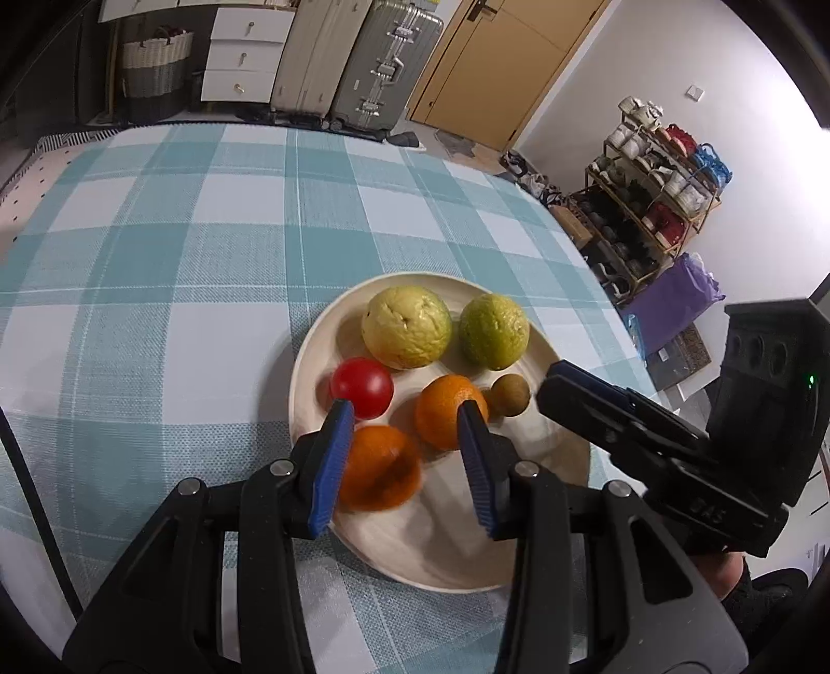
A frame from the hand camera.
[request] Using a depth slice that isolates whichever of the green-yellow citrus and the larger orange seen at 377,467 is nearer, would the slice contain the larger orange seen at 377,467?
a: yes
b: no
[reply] a
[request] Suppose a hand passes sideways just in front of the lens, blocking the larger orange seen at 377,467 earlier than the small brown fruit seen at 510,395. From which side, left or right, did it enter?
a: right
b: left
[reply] b
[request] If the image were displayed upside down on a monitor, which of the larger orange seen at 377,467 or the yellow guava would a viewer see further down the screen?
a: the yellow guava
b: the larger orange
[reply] a
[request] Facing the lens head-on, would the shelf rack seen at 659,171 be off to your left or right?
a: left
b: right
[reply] a
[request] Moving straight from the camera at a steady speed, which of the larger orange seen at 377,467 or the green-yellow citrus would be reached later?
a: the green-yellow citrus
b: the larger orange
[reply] a
